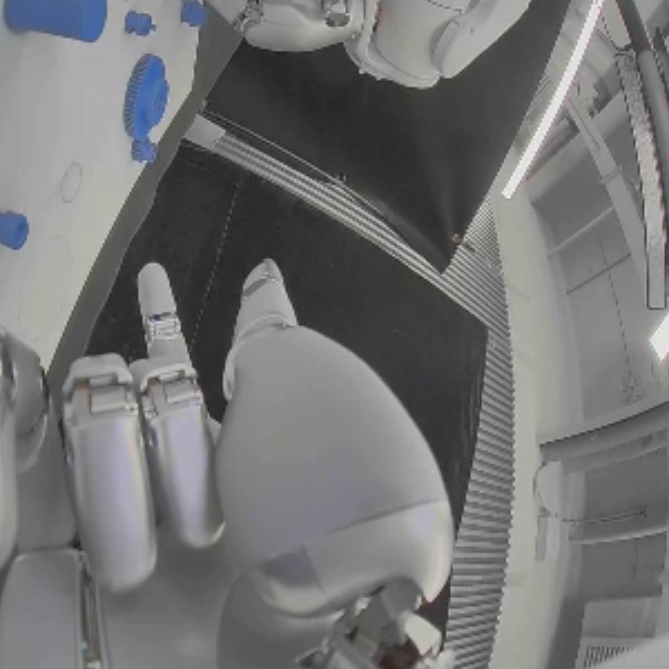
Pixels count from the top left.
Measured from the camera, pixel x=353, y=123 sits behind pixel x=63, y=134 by 894 millimeters.
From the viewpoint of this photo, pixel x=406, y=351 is 1058 millimeters away.
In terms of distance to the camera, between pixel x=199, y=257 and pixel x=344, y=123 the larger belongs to pixel x=344, y=123.
